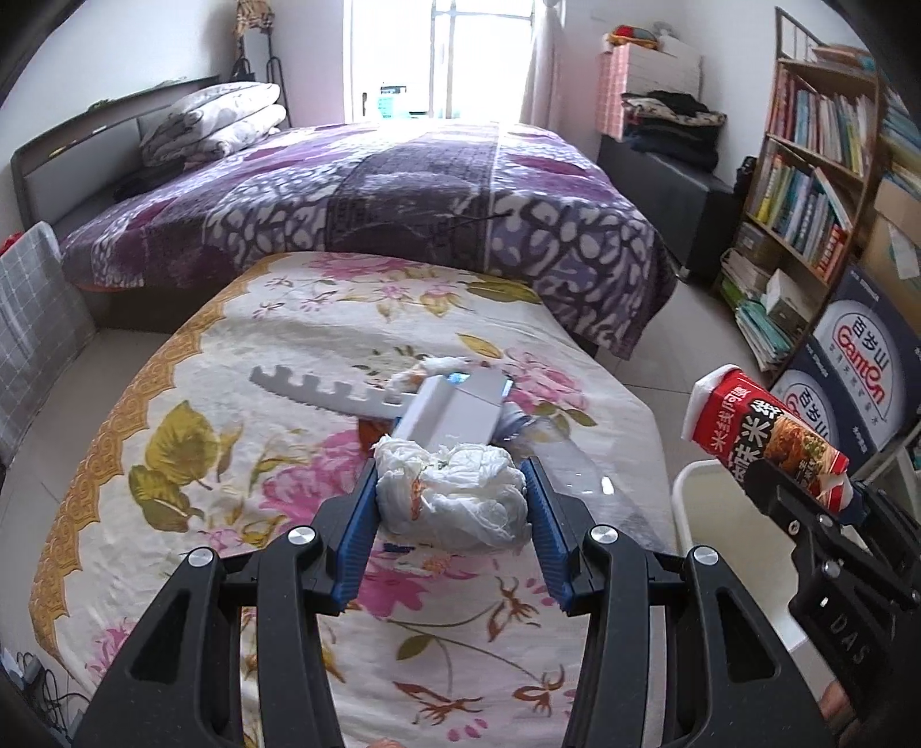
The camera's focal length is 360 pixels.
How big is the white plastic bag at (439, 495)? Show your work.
Real size ≈ 4.3 cm
Opposite edges: (377, 490), (526, 504)
Size in pixels = sqrt((526 - 377)^2 + (504 - 490)^2) = 150 px
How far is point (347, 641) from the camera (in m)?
0.180
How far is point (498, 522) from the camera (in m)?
0.091
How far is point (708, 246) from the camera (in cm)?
92.6
